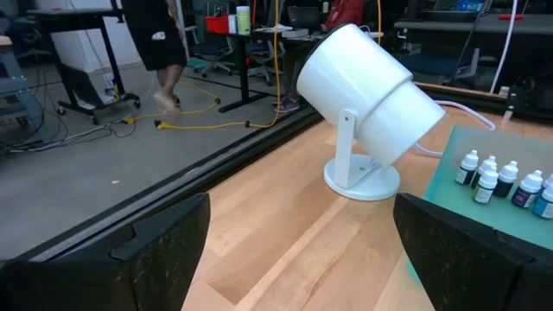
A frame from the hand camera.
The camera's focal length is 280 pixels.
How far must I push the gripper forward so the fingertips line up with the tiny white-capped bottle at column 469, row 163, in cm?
25.5
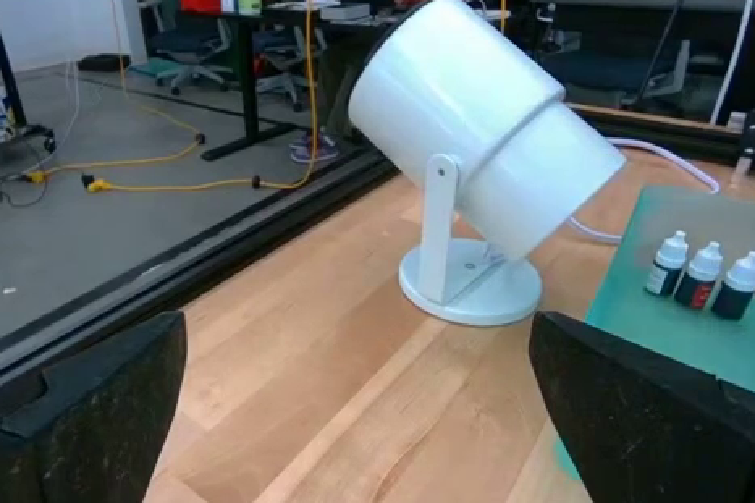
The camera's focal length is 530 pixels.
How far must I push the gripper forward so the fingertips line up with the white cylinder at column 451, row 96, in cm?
21.7
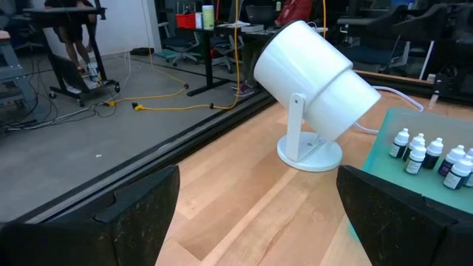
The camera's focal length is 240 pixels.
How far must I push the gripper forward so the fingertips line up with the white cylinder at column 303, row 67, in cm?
21.6
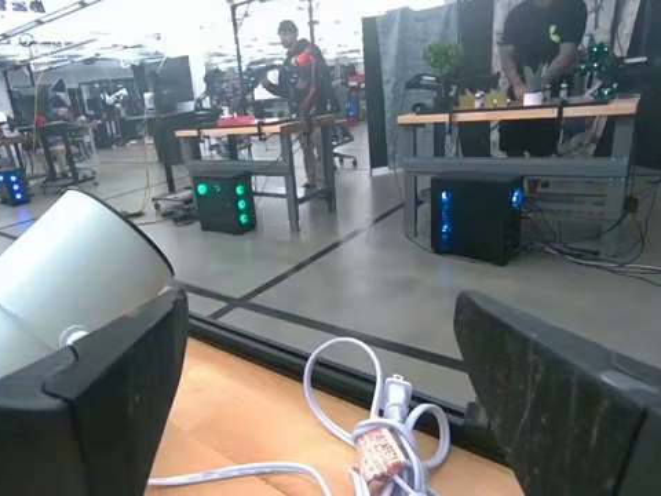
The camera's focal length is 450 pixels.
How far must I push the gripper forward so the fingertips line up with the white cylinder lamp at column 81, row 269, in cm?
16.8
